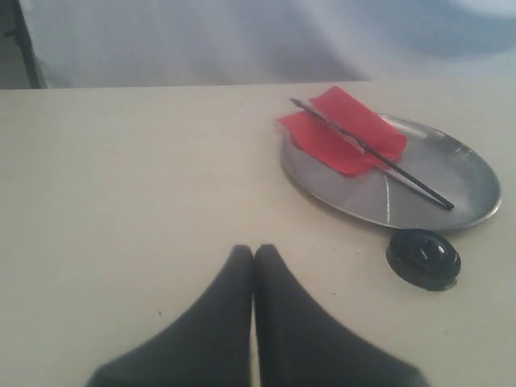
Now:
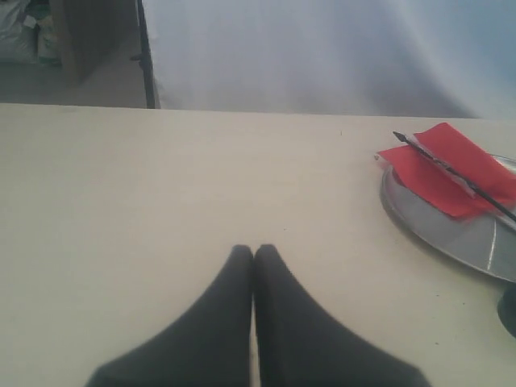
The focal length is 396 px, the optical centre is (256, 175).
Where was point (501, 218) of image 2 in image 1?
[388, 171]
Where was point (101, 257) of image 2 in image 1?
out of view
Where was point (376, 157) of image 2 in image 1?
[275, 125]
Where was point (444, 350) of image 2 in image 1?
[341, 299]
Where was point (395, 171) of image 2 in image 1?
[293, 136]
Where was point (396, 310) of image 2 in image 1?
[297, 269]
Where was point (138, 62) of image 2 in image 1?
[13, 38]
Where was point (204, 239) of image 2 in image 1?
[99, 227]
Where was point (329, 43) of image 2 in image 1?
[224, 11]
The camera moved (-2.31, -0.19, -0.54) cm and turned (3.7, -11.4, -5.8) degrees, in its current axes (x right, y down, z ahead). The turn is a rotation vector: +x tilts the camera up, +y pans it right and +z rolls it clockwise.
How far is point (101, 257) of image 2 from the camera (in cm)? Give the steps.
In image 1: out of view, so can't triangulate
Depth by eye: about 36.1 cm
